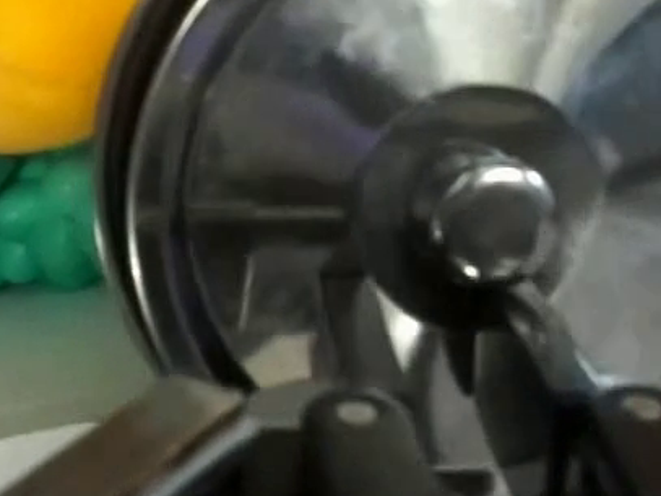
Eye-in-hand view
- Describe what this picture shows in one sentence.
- A shiny round metal lid with a knob in the middle fills most of the view, with gripper parts along the bottom and a rounded yellow-orange object and a bumpy green one at the left.
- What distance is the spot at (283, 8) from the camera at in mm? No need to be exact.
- Around 156 mm
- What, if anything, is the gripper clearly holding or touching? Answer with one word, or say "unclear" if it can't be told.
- Unclear
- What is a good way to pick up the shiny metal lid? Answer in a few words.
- Grip its central knob
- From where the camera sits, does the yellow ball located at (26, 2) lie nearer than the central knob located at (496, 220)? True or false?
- False
